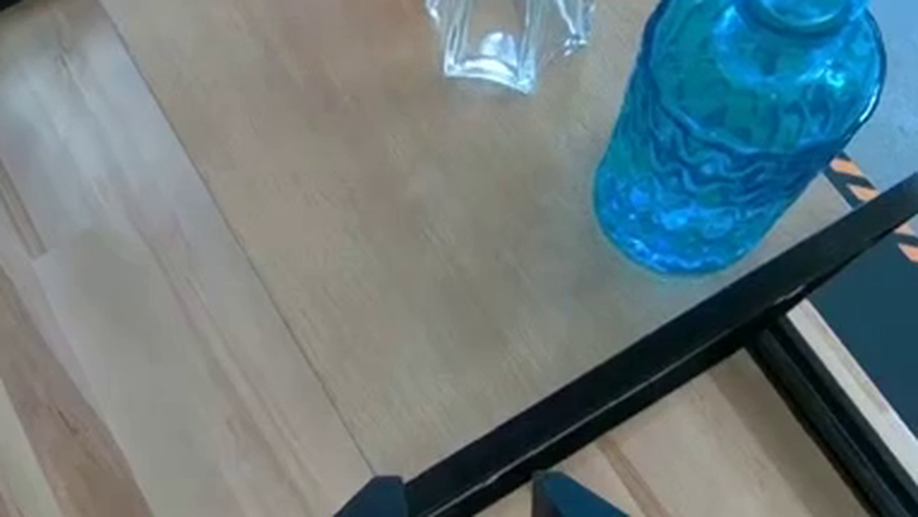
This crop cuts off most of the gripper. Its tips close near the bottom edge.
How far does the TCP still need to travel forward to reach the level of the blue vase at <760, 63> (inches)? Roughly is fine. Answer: 4 inches
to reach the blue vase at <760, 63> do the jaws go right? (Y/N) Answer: Y
